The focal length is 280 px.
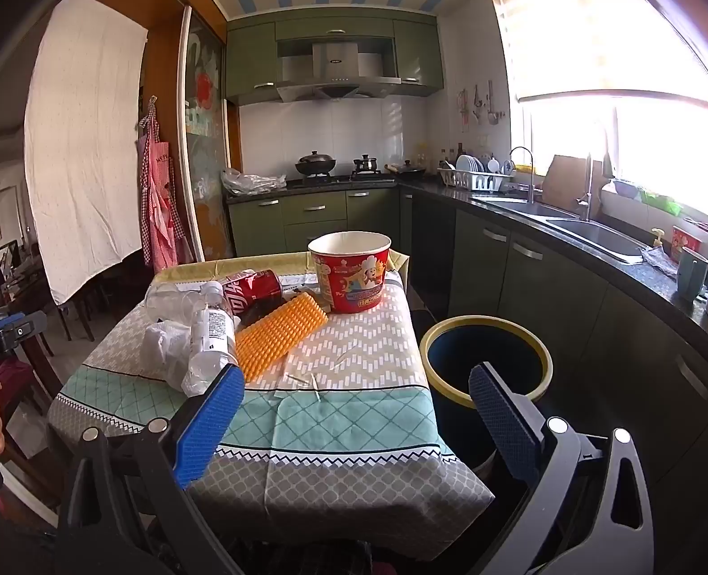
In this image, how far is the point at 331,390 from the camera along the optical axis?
0.303m

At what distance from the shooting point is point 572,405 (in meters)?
0.511

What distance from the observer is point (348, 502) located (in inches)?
7.03

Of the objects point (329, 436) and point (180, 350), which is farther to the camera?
point (180, 350)

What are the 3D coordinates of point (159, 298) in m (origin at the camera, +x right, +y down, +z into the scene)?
(-0.472, 0.024, 0.549)

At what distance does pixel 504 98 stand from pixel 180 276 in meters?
1.908

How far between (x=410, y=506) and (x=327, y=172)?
7.215ft

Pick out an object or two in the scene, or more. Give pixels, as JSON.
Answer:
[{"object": "trash bin", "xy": [488, 355]}]

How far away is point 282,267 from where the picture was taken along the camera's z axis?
64.5 centimetres

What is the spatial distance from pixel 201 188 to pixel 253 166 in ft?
2.933

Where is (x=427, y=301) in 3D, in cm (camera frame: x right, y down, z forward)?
(45.8, 8.6, 168.8)

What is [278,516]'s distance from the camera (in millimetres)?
170

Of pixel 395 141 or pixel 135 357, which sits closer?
pixel 135 357

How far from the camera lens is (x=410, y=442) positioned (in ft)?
0.760

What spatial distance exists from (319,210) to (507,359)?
172.1 cm

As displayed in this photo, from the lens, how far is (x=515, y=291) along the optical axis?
78.7 centimetres

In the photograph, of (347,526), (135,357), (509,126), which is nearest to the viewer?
(347,526)

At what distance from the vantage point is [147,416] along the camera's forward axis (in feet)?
0.806
